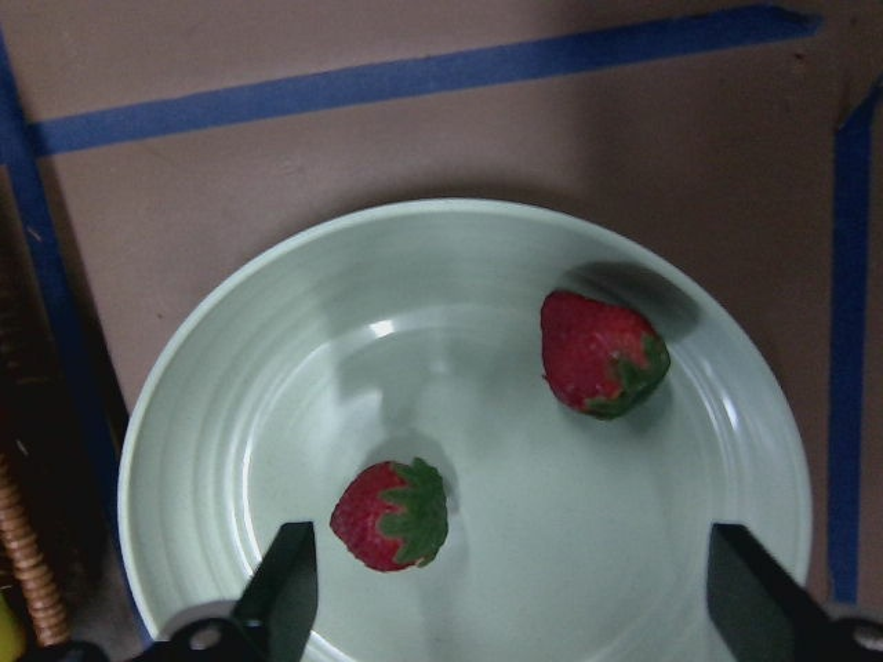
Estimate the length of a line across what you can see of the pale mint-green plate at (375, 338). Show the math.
Real span ~ 18.2 cm
Edge pixels: (130, 430), (796, 430)
Span in the image = 796 - 130 = 666 px
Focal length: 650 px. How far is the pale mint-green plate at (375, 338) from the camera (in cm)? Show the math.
Distance = focal length * real span / span in the image = 650 * 18.2 / 666 = 17.8 cm
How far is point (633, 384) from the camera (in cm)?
16.2
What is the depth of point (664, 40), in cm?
17.2
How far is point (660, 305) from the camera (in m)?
0.174
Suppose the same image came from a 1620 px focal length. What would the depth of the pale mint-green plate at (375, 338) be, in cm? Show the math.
Distance = focal length * real span / span in the image = 1620 * 18.2 / 666 = 44.3 cm
